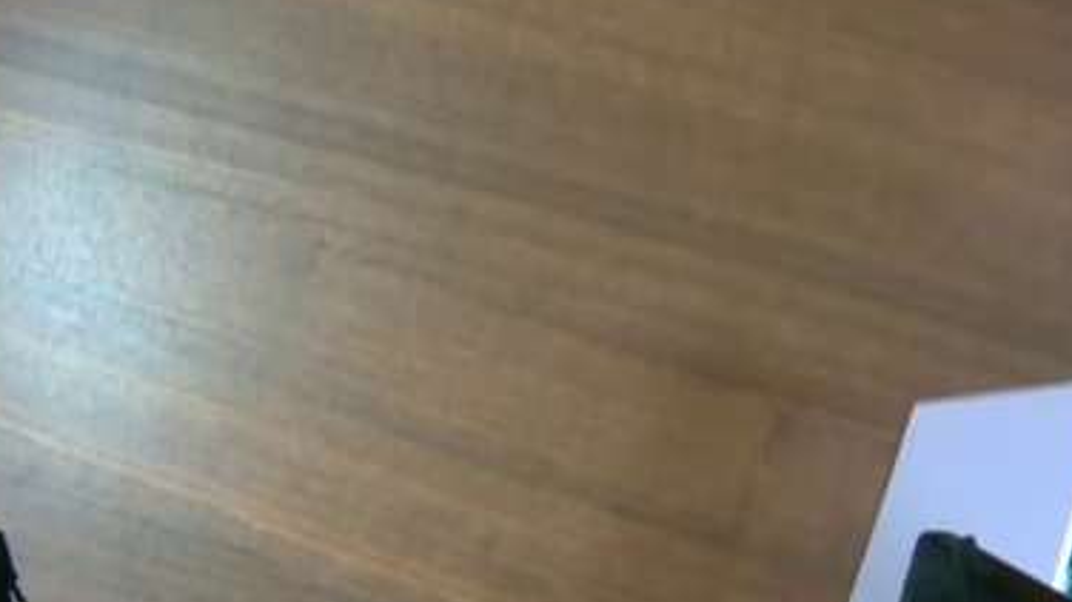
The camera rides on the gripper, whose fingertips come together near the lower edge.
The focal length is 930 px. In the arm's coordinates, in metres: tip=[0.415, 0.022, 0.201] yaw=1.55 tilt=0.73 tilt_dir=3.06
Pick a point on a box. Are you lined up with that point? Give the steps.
Box: pixel (1010, 452)
Where the gripper would land if it went straight down: (421, 527)
Error right in the image ~ 0.162 m
Error up in the image ~ 0.021 m
Image right, in the arm's axes = (cos(yaw), sin(yaw)) = (cos(1.55), sin(1.55)) = (0.021, 1.000)
Image up, in the arm's axes = (-sin(yaw), cos(yaw)) = (-1.000, 0.021)
Move = error right * image right + error up * image up = 0.162 * (0.021, 1.000) + 0.021 * (-1.000, 0.021) = (-0.018, 0.162) m
Target = tip + move = (0.415, 0.022) + (-0.018, 0.162) = (0.397, 0.184) m
Distance to move = sqrt((-0.018)**2 + 0.162**2) = 0.163 m
Lined up (within 0.02 m)? 0.163 >= 0.02, so no
